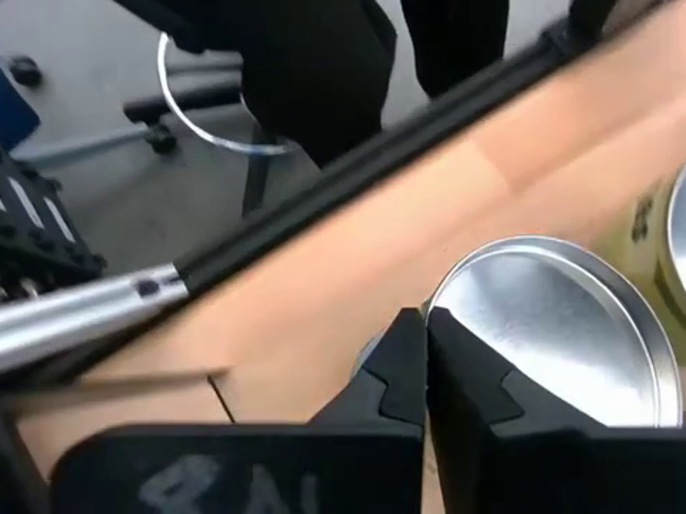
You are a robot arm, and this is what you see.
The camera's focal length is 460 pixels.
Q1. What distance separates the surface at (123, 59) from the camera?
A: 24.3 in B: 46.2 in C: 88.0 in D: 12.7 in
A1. B

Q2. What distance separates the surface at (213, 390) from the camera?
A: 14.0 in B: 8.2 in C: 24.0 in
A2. B

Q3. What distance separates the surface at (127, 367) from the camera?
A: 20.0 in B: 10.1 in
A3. B

